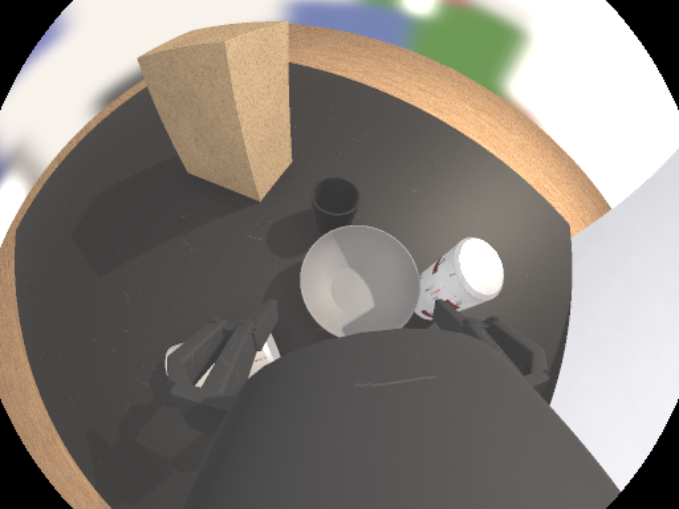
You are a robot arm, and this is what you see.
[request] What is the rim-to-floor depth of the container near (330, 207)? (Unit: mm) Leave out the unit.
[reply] 56
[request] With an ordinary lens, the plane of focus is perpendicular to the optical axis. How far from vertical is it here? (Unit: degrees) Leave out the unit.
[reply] 65
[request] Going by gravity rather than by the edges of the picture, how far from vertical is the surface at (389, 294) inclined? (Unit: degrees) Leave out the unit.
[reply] 57
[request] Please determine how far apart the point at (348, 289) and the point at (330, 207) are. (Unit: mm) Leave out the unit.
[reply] 128
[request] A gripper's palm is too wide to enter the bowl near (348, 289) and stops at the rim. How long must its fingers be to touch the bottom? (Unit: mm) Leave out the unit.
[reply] 45
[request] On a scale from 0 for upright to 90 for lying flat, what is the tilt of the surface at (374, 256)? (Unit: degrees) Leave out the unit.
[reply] 52
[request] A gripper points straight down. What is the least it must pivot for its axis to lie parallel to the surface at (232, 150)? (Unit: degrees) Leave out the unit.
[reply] 0
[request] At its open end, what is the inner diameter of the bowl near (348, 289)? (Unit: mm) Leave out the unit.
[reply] 135
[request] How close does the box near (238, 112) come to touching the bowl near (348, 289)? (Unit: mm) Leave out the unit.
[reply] 126
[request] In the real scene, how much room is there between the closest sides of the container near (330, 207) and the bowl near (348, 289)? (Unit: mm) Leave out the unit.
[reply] 10
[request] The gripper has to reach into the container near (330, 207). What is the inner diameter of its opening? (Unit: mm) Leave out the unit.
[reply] 57
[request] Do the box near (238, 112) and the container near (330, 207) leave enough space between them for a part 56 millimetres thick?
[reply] yep
